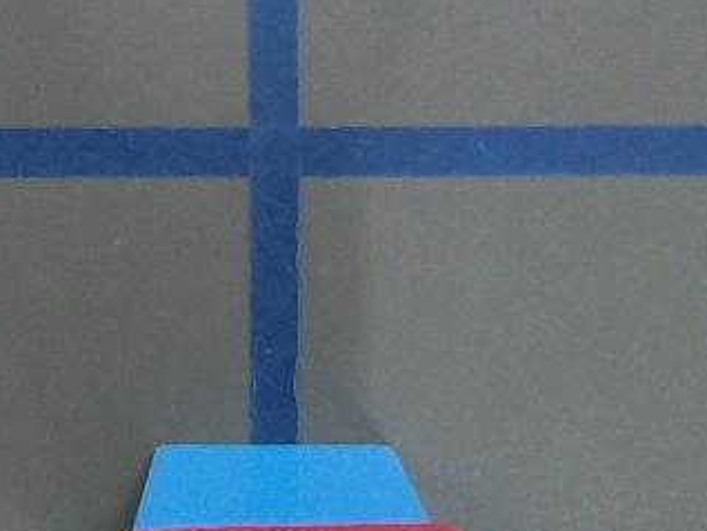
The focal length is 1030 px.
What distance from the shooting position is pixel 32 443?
0.689ft

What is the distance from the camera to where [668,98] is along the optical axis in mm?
213

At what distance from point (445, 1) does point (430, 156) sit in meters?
0.031

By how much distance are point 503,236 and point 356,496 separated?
61 millimetres

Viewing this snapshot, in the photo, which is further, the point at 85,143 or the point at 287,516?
the point at 85,143

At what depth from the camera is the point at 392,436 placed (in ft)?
0.711

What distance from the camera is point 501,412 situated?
21.8 centimetres

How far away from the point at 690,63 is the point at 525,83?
3.3 cm

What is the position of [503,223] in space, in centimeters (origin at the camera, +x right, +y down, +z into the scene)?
(3.0, -0.9, 21.3)

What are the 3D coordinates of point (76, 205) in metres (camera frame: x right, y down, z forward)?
(-0.056, -0.012, 0.204)

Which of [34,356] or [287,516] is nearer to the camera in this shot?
[287,516]

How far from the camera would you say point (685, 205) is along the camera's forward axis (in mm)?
216

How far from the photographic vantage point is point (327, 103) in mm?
207

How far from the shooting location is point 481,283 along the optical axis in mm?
214

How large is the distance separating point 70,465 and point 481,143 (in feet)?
0.350

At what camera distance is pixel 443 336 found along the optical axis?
21.5cm

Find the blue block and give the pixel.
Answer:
[285,485]

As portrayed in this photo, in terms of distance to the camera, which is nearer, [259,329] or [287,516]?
[287,516]
